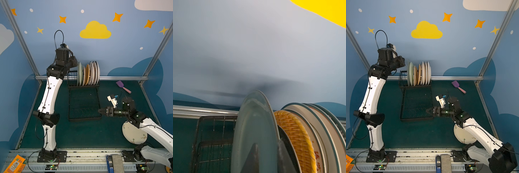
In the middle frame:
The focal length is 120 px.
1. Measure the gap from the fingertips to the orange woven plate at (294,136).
About 15.0 cm.
